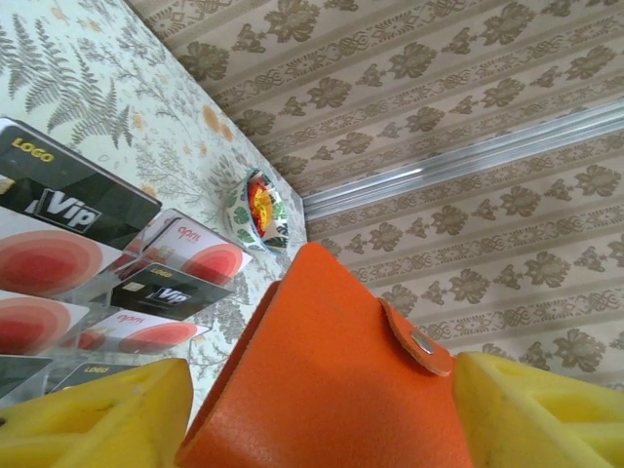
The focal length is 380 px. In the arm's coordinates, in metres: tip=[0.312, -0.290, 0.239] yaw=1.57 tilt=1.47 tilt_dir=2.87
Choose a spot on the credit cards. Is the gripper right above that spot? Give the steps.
Credit cards: pixel (73, 200)
Spot straight below the gripper: (322, 373)
Offset right in the picture ≈ -0.025 m
Offset up in the picture ≈ 0.101 m
Picture right, in the arm's axes = (cos(yaw), sin(yaw)) = (cos(1.57), sin(1.57)) = (0.001, 1.000)
Picture up, in the arm's axes = (-sin(yaw), cos(yaw)) = (-1.000, 0.001)
Move = offset right × picture right + offset up × picture up = -0.025 × (0.001, 1.000) + 0.101 × (-1.000, 0.001) = (-0.101, -0.025) m
Target = tip + move = (0.312, -0.290) + (-0.101, -0.025) = (0.211, -0.315) m
Length of the move = √((-0.101)² + (-0.025)²) = 0.104 m
Lined up (within 0.02 m)? 0.104 ≥ 0.02, so no
